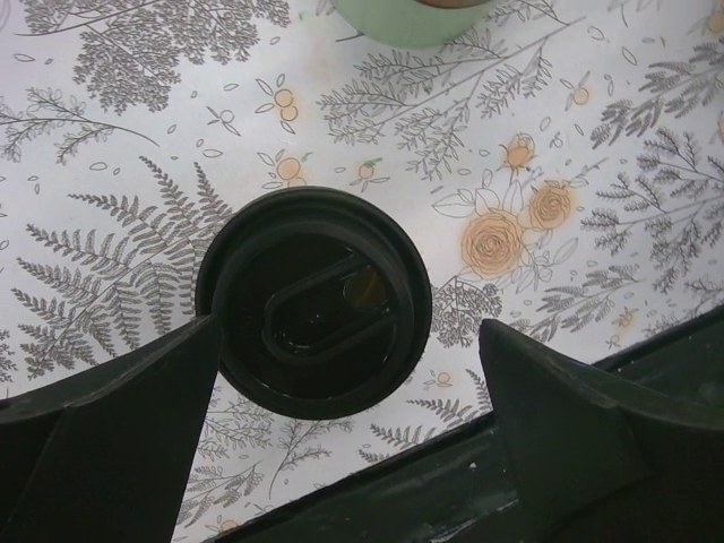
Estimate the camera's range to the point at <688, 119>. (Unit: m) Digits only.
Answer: 0.265
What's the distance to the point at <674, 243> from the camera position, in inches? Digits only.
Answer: 11.2
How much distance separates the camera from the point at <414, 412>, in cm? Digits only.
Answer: 29.0
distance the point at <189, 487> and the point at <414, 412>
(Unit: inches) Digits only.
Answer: 6.0
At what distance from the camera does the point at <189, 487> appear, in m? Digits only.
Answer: 0.284
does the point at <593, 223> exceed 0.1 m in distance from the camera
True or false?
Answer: True
